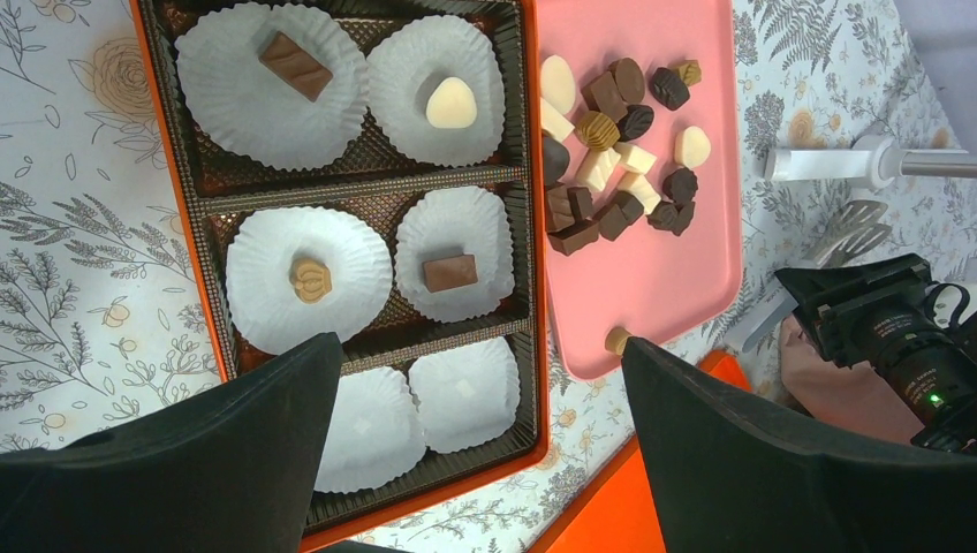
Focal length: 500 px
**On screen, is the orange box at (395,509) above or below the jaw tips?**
Below.

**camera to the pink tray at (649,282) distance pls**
Around 45.3 cm.

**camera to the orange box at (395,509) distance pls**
Around 32.9 cm.

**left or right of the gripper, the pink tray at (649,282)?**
Right.

